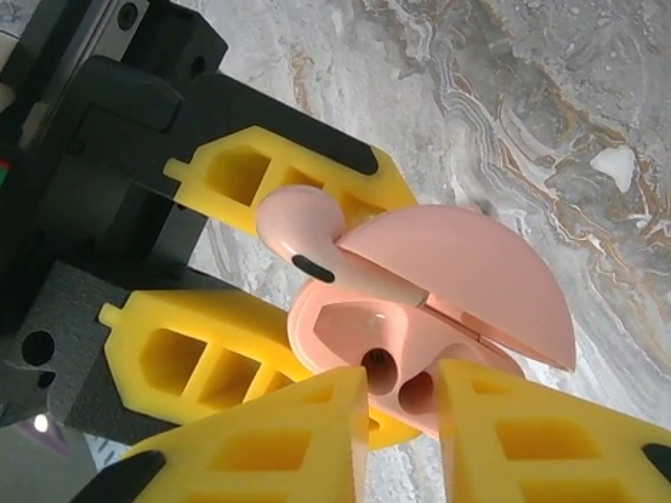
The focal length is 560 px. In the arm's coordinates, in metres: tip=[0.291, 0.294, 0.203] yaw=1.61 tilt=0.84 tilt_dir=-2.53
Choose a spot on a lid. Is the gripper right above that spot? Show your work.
Lid: pixel (477, 287)
Spot straight below the gripper: (428, 381)
Offset right in the picture ≈ 0.015 m
Offset up in the picture ≈ 0.015 m
Picture right, in the arm's axes = (cos(yaw), sin(yaw)) = (cos(1.61), sin(1.61)) = (-0.039, 0.999)
Picture up, in the arm's axes = (-sin(yaw), cos(yaw)) = (-0.999, -0.039)
Move = offset right × picture right + offset up × picture up = 0.015 × (-0.039, 0.999) + 0.015 × (-0.999, -0.039) = (-0.016, 0.014) m
New position = tip + move = (0.291, 0.294) + (-0.016, 0.014) = (0.275, 0.308) m
Distance to move = √((-0.016)² + 0.014²) = 0.021 m
Lined up (within 0.02 m)? 0.021 ≥ 0.02, so no
